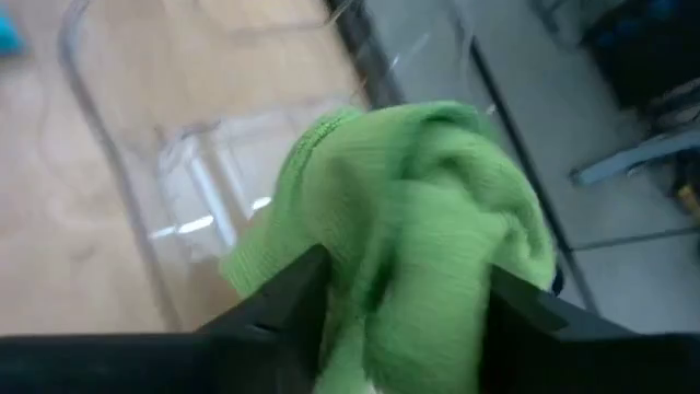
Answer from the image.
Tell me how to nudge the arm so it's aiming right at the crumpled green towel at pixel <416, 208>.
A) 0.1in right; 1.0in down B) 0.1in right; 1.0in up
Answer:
B) 0.1in right; 1.0in up
